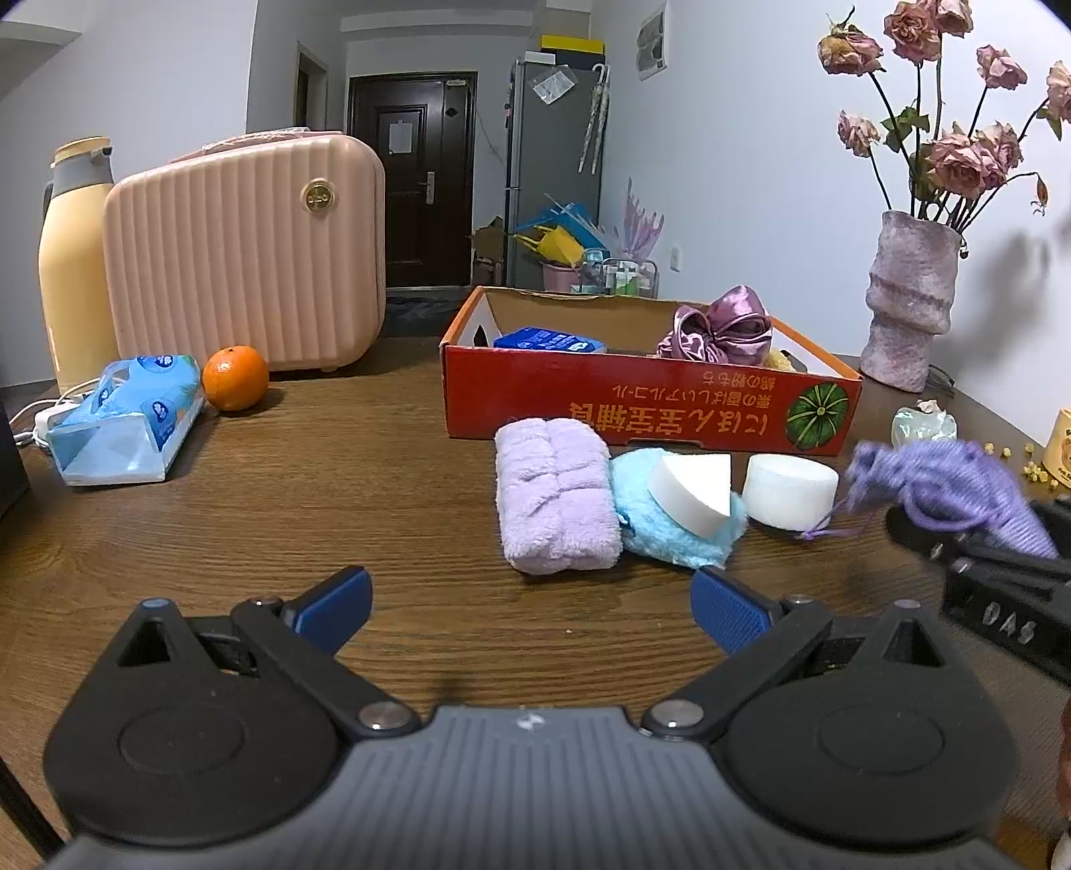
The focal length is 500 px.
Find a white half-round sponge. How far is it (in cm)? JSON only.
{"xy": [693, 492], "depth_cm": 21.9}
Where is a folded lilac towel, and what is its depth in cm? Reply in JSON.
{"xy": [556, 496], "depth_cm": 23.1}
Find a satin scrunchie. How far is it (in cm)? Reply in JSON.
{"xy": [720, 325], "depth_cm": 37.2}
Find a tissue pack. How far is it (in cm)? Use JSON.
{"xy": [128, 422], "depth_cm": 25.9}
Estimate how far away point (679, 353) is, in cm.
35.7
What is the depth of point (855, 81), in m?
0.703
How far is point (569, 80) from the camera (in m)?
2.360
